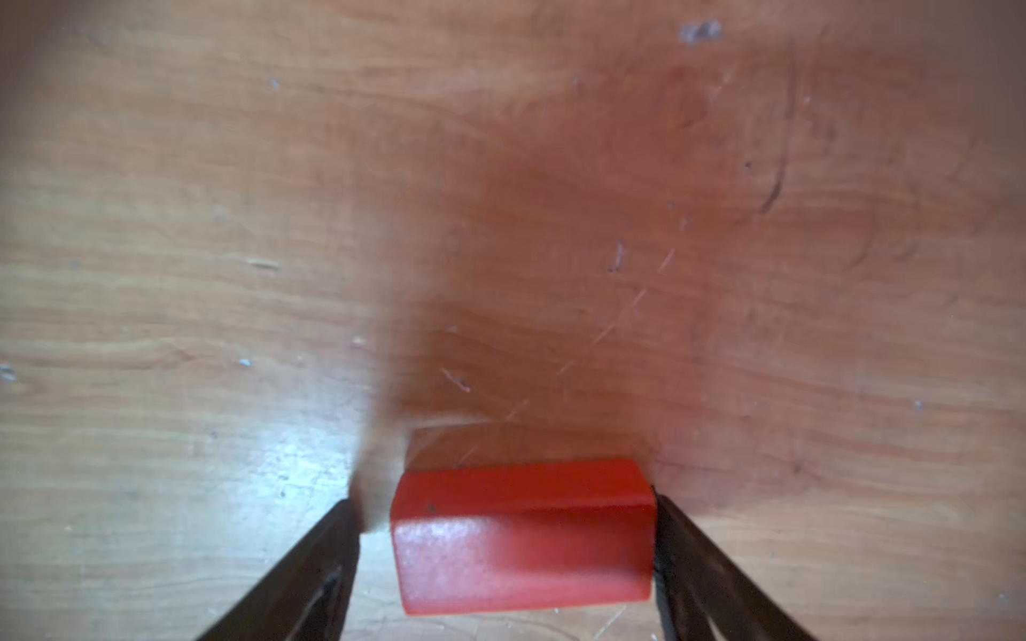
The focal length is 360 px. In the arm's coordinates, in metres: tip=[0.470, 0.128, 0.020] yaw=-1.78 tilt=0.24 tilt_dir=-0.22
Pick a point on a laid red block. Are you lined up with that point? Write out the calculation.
Laid red block: pixel (518, 537)
Spot straight below the gripper: (505, 520)
Gap right in the picture ≈ 0.003 m
Gap up in the picture ≈ 0.003 m
Picture right, in the arm's axes = (cos(yaw), sin(yaw)) = (cos(-1.78), sin(-1.78)) = (-0.208, -0.978)
Picture up, in the arm's axes = (-sin(yaw), cos(yaw)) = (0.978, -0.208)
Move = gap right × picture right + gap up × picture up = 0.003 × (-0.208, -0.978) + 0.003 × (0.978, -0.208) = (0.002, -0.004) m
New position = tip + move = (0.470, 0.128) + (0.002, -0.004) = (0.472, 0.124) m
Length of the move = √(0.002² + (-0.004)²) = 0.004 m
Lined up (within 0.02 m)? 0.004 < 0.02, so yes
